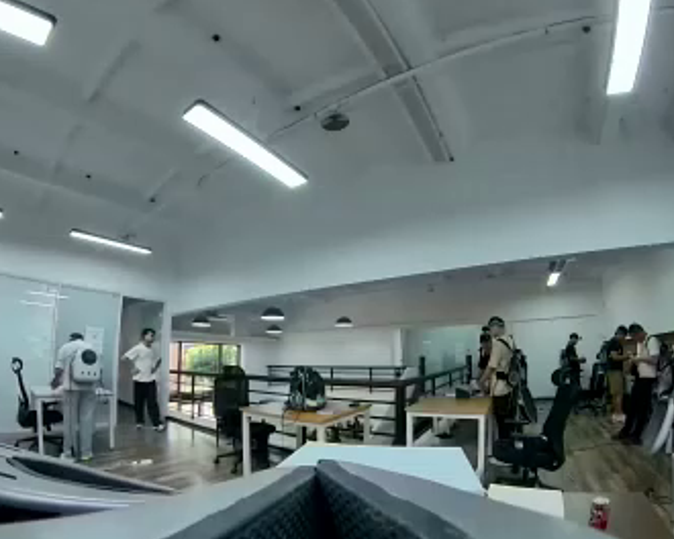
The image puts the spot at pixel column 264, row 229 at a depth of 4.6 m.
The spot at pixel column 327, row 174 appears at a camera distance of 3.9 m.
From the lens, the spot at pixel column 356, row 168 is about 3.8 m away.
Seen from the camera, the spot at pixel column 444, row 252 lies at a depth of 3.1 m.
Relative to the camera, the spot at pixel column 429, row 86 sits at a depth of 2.5 m.
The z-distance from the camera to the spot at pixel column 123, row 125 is 2.8 m.
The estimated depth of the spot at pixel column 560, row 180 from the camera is 2.7 m.
